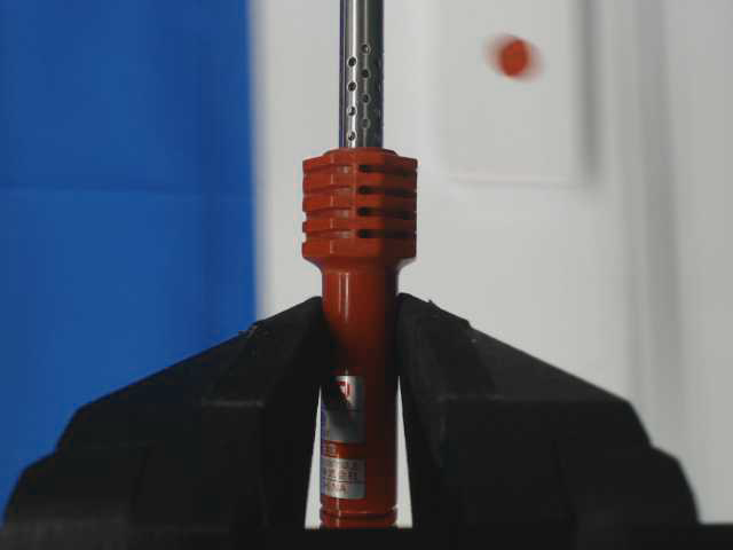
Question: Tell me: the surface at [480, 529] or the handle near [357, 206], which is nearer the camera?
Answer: surface at [480, 529]

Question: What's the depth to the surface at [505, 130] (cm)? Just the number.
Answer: 32.2

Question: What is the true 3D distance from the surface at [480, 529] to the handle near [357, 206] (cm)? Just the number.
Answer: 8.7

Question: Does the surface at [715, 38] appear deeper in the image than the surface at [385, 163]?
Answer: Yes

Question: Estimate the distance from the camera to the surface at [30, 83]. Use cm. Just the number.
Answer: 35.5

